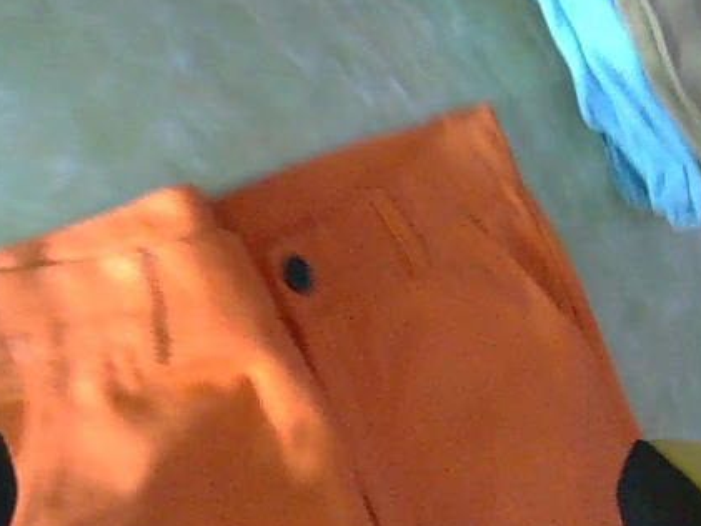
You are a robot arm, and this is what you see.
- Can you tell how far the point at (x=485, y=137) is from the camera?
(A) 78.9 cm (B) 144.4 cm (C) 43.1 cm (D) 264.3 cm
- C
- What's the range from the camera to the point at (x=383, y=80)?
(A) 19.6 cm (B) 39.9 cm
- B
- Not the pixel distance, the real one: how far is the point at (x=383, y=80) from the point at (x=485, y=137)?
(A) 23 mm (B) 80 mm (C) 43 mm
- B
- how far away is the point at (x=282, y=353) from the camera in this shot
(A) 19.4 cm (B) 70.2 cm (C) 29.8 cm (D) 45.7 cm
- C
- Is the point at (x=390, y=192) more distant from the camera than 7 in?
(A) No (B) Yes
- B
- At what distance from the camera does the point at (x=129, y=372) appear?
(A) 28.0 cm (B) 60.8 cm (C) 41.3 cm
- A
